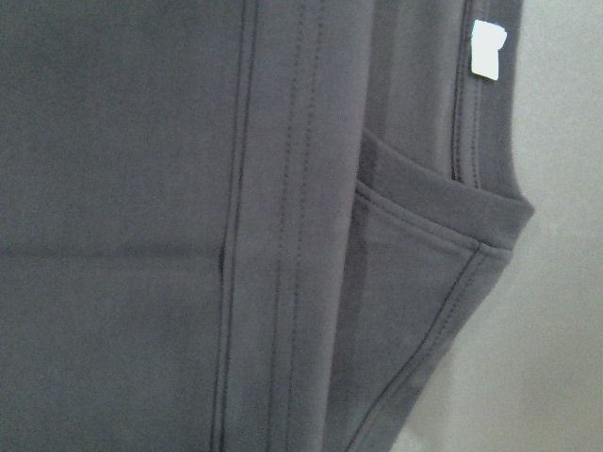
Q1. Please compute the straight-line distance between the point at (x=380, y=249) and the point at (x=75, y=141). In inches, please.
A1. 4

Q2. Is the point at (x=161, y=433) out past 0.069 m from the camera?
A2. yes

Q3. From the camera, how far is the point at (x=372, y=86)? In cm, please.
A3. 15

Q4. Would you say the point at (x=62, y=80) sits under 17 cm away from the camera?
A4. yes

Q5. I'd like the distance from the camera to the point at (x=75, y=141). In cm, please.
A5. 13

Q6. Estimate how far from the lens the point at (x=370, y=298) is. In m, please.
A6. 0.15

